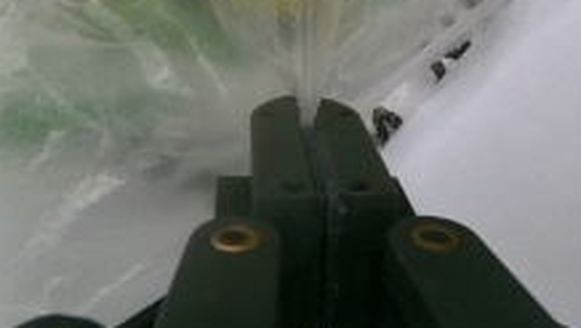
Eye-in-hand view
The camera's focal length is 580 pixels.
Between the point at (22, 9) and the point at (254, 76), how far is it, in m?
0.056 meters.
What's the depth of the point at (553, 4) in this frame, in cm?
16.0 centimeters.
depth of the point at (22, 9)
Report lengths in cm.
12.6 centimeters.
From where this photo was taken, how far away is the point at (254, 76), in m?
0.122 meters.
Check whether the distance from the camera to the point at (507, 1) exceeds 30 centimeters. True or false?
False.
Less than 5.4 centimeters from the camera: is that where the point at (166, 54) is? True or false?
False.
